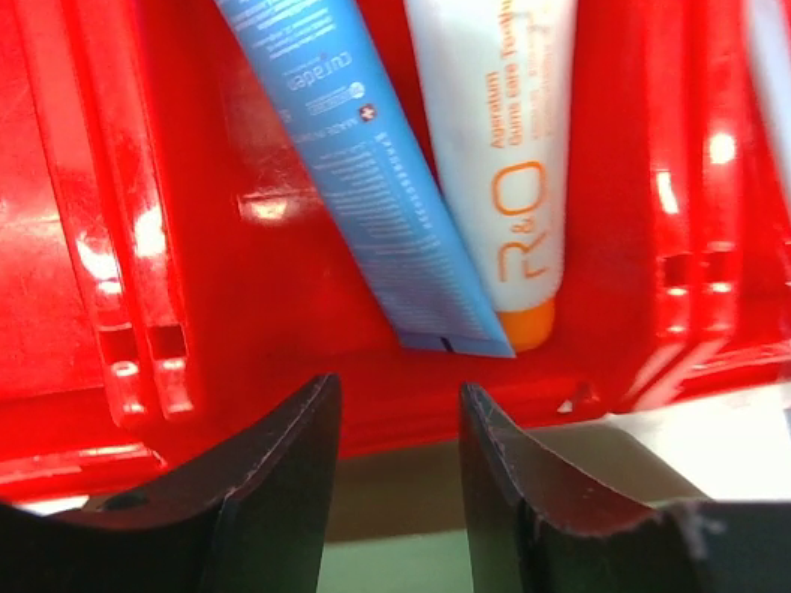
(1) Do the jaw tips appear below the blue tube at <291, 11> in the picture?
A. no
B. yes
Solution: B. yes
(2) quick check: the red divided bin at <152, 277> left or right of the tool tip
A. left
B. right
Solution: A. left
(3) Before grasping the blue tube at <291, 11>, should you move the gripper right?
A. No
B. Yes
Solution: A. No
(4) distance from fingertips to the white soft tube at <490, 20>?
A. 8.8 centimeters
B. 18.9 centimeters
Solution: A. 8.8 centimeters
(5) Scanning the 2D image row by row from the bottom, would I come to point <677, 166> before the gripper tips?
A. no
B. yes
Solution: A. no
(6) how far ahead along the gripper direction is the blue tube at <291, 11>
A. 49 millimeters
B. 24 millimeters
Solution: A. 49 millimeters
